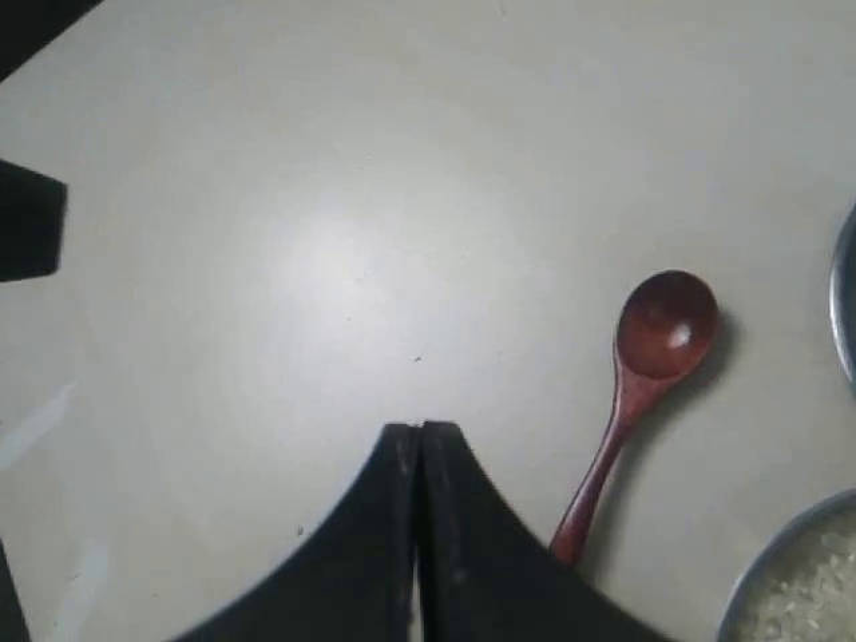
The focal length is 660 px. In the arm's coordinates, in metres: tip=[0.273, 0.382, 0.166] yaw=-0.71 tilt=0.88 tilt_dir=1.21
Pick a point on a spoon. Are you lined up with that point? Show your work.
Spoon: at (639, 391)
Where the gripper would land, going straight down: (579, 551)
Error right in the picture ≈ 0.031 m
Error up in the picture ≈ 0.062 m
Picture right, in the arm's axes = (cos(yaw), sin(yaw)) = (cos(-0.71), sin(-0.71)) = (0.758, -0.652)
Picture up, in the arm's axes = (-sin(yaw), cos(yaw)) = (0.652, 0.758)
Move = error right × picture right + error up × picture up = 0.031 × (0.758, -0.652) + 0.062 × (0.652, 0.758) = (0.064, 0.027) m
New position = tip + move = (0.273, 0.382) + (0.064, 0.027) = (0.337, 0.409) m
Length of the move = √(0.064² + 0.027²) = 0.069 m
Lined up (within 0.02 m)? 0.069 ≥ 0.02, so no
